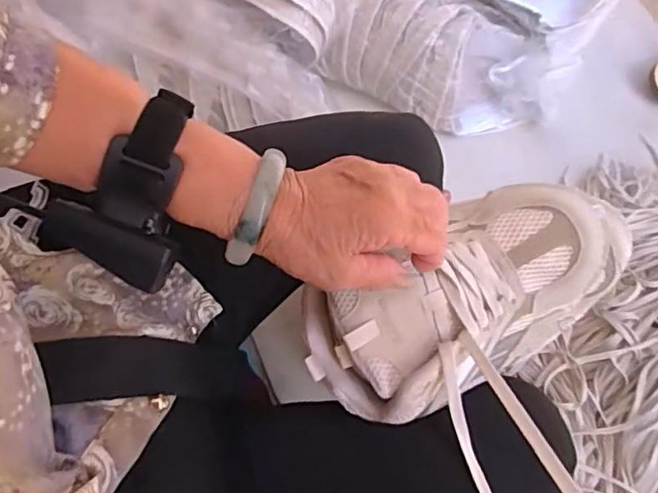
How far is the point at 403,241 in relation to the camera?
0.32 m

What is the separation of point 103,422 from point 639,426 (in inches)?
26.33

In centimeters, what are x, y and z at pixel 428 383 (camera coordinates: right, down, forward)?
(6.2, 8.5, 37.7)

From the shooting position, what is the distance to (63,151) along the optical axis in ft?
0.89

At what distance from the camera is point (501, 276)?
1.289 feet

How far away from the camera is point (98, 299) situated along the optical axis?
1.077ft

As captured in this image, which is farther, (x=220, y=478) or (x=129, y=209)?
(x=220, y=478)

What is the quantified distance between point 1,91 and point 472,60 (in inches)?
28.79

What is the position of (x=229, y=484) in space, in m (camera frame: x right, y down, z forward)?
(-0.058, 0.137, 0.348)

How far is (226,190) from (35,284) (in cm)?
11.6

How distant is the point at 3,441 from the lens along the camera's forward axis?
201 mm

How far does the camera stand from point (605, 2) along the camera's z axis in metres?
0.80

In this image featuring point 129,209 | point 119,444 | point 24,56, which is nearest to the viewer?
point 24,56

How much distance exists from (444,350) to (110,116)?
0.24 metres

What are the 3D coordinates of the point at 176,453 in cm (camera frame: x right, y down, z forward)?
(-8.2, 11.0, 31.9)

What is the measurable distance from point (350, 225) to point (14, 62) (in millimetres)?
175

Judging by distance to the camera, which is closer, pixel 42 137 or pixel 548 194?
pixel 42 137

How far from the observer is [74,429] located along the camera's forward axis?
0.27m

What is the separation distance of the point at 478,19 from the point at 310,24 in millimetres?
243

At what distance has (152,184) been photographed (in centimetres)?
28.5

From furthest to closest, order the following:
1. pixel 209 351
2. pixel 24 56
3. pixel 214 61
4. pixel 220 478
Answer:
1. pixel 214 61
2. pixel 209 351
3. pixel 220 478
4. pixel 24 56

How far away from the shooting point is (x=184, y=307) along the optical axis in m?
0.39
